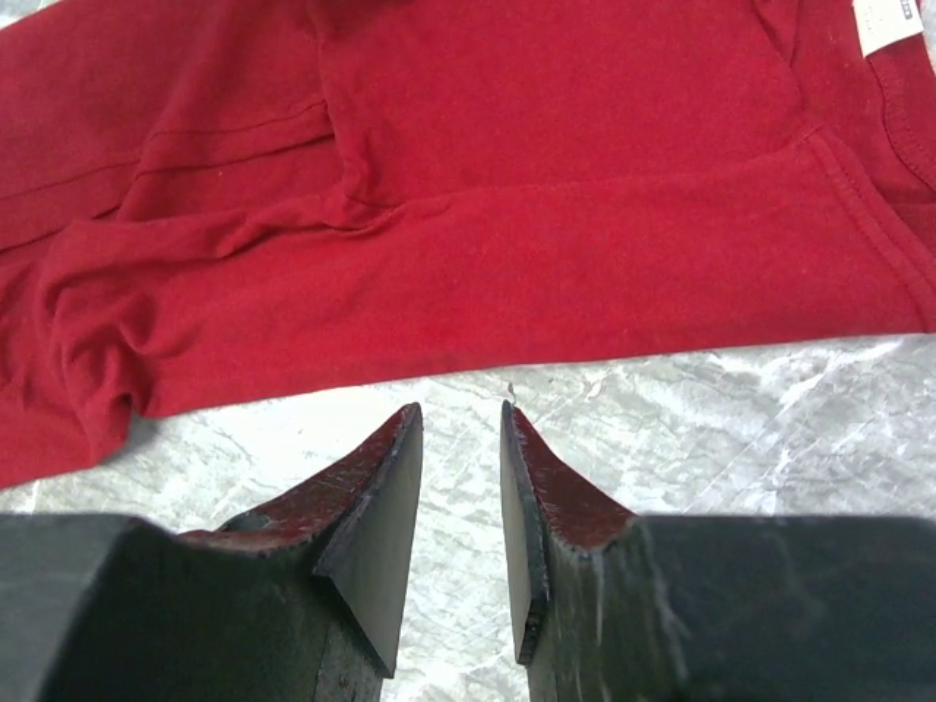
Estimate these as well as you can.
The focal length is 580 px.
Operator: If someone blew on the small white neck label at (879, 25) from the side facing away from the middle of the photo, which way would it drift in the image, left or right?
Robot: Left
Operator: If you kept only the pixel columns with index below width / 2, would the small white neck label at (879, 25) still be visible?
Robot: No
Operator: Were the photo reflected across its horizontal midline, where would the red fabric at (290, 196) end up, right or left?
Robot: Left
